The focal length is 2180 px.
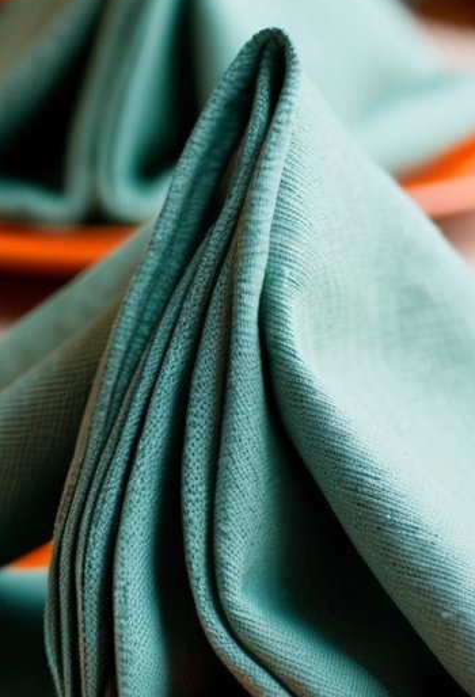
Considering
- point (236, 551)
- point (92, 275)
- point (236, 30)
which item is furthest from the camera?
point (236, 30)

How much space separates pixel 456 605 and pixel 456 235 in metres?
0.47

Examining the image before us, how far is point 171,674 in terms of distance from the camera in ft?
1.39

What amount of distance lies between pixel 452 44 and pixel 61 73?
17.4 inches

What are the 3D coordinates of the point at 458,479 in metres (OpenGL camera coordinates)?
(0.04, -0.03, -0.45)

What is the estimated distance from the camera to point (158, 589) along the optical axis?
426mm

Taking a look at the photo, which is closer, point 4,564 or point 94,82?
point 4,564

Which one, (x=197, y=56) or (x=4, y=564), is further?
(x=197, y=56)

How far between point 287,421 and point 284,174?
49mm

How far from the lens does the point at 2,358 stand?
0.52 meters

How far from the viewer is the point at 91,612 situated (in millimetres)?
420

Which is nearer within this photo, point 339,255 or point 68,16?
point 339,255

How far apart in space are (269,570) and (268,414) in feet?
0.10

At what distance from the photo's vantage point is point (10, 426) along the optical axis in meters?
0.46

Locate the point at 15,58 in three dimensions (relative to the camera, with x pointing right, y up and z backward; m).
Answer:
(-0.08, 0.11, -0.81)

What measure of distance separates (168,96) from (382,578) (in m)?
0.41

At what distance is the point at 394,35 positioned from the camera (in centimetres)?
91

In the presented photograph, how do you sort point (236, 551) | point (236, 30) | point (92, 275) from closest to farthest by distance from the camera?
point (236, 551)
point (92, 275)
point (236, 30)

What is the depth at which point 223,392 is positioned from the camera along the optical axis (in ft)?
1.40

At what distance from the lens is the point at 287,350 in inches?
16.5

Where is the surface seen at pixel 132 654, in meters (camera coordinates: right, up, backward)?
(-0.02, -0.06, -0.41)

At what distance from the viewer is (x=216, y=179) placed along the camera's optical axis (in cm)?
45

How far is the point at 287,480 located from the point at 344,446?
0.02 metres
